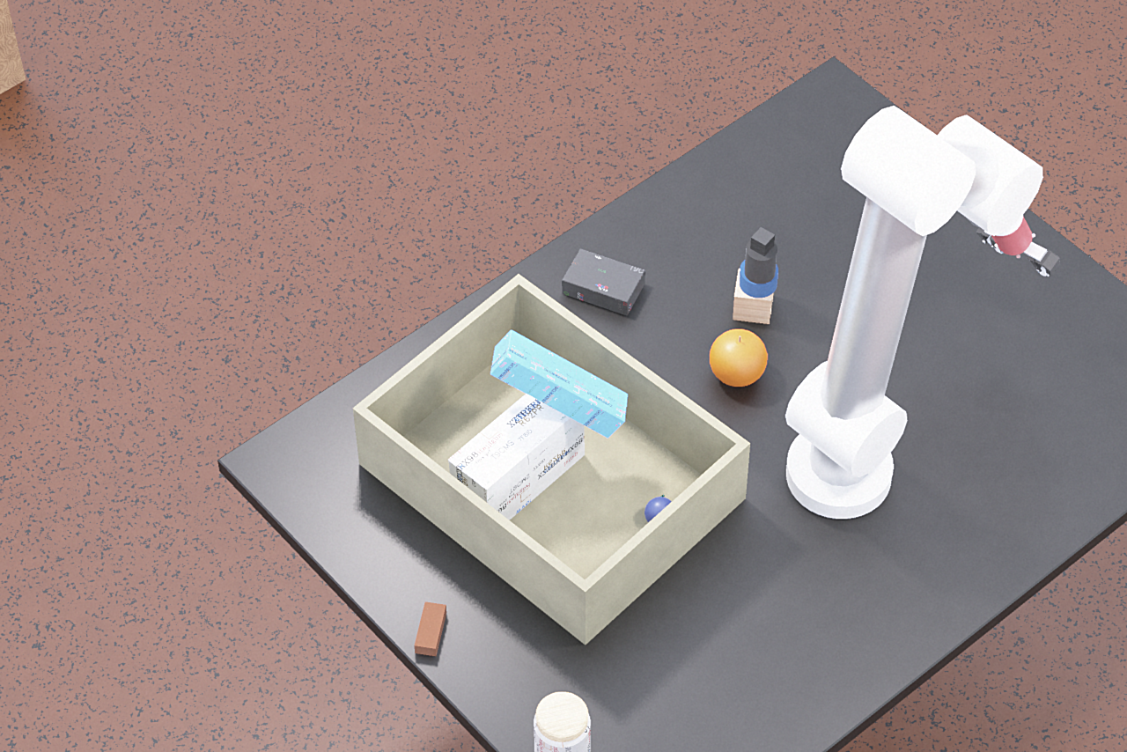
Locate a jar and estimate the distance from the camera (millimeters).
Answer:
(562, 724), 3039 millimeters

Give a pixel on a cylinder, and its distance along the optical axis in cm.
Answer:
(760, 265), 349.1 cm

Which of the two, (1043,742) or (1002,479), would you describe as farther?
(1043,742)

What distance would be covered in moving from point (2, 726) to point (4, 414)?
591 mm

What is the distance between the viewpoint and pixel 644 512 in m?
3.363

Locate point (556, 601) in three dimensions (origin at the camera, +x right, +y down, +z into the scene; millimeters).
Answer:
(-8, 276, 3257)

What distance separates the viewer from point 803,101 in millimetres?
3827

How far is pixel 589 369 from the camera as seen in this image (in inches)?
136.68

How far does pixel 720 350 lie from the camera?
136.78 inches

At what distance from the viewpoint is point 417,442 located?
3.460 m

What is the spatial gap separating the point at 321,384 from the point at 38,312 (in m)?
0.512

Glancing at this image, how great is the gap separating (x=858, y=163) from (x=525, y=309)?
0.649 m

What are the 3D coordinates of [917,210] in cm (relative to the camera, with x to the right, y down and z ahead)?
(39.3, -18.4, 296.0)

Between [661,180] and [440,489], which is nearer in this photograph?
[440,489]

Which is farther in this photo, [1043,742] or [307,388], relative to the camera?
[307,388]

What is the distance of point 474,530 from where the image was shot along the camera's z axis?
3307mm

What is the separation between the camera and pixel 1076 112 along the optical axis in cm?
476.3

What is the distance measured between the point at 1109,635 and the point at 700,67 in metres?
1.347

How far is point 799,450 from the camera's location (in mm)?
3409
